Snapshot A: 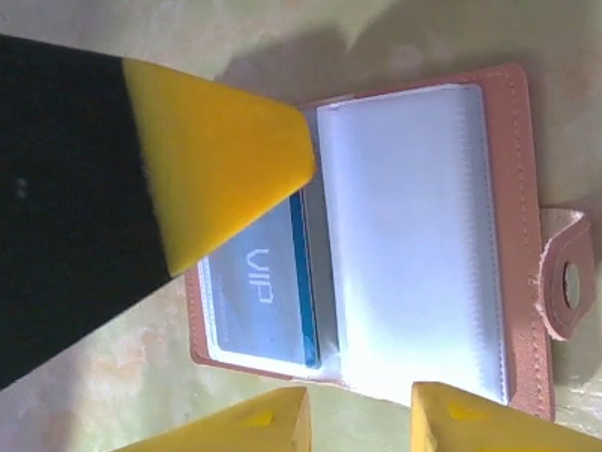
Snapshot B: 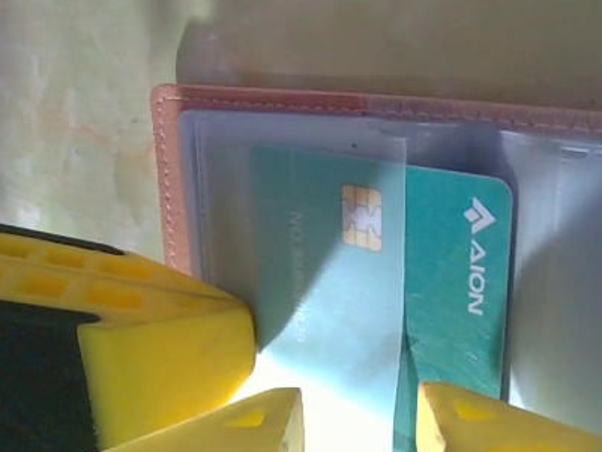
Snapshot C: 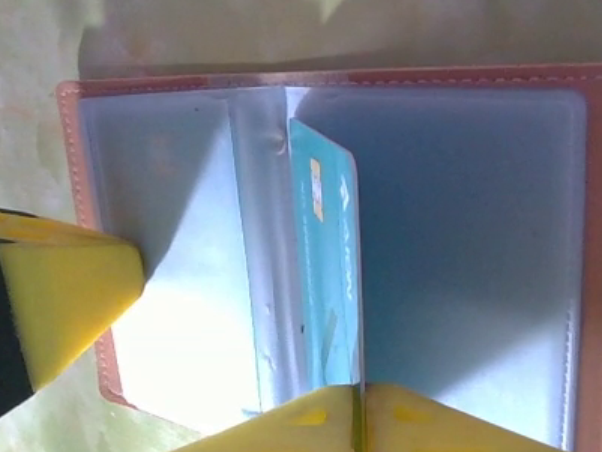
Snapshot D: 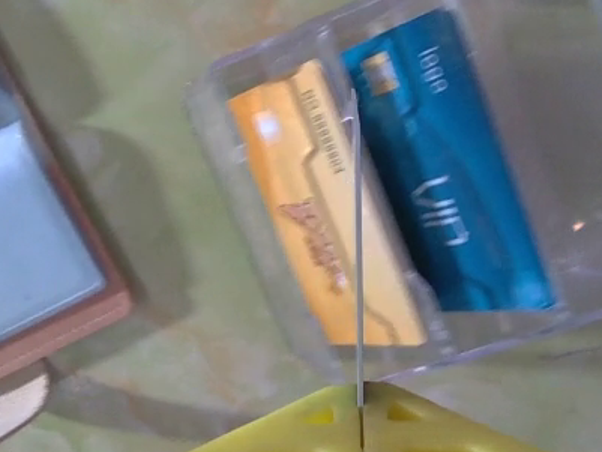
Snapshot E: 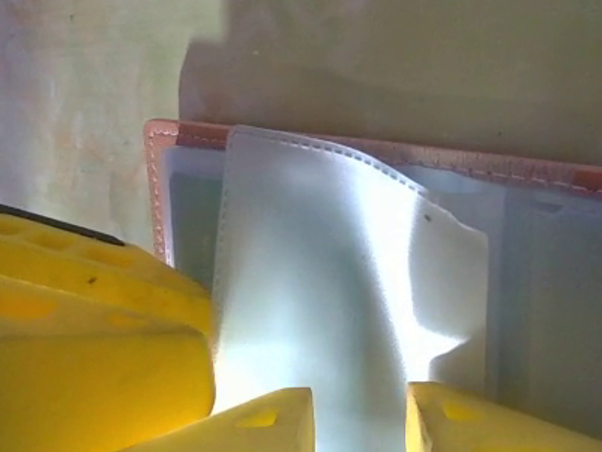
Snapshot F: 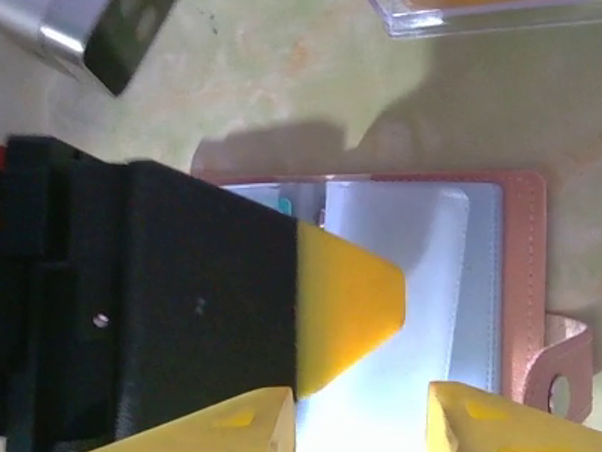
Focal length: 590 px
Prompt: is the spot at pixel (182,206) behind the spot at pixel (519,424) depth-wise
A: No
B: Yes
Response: B: Yes

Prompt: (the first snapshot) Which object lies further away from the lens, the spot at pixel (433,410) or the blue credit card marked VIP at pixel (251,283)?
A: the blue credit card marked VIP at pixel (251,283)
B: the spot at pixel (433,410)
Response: A: the blue credit card marked VIP at pixel (251,283)

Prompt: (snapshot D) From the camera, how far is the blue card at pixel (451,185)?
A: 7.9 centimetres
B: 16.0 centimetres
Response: B: 16.0 centimetres

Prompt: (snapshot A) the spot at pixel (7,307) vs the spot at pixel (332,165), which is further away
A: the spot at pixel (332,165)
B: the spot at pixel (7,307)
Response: A: the spot at pixel (332,165)

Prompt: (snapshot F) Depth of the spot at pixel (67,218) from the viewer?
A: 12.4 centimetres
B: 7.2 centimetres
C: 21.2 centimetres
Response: A: 12.4 centimetres

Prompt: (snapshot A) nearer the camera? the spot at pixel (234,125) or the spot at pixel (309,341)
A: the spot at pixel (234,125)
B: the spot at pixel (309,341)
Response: A: the spot at pixel (234,125)

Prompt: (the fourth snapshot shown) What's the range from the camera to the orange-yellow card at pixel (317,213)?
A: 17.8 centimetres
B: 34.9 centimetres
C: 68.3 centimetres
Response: A: 17.8 centimetres

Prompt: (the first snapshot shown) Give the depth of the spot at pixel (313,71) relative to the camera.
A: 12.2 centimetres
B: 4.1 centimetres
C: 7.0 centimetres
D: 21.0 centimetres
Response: D: 21.0 centimetres

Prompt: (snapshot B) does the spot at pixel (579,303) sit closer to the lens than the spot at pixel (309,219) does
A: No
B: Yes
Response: B: Yes

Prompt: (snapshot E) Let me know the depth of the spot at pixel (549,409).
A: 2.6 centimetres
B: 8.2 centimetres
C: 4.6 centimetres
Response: B: 8.2 centimetres

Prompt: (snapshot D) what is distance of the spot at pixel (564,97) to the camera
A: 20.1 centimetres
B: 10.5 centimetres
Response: A: 20.1 centimetres

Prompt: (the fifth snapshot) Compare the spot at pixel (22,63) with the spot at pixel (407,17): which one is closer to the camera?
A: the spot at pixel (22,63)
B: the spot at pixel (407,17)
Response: B: the spot at pixel (407,17)

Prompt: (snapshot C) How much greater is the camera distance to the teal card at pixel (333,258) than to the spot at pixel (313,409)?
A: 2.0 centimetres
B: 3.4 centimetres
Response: B: 3.4 centimetres

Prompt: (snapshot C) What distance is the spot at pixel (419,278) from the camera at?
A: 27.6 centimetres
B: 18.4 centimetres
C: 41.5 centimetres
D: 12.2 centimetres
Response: D: 12.2 centimetres

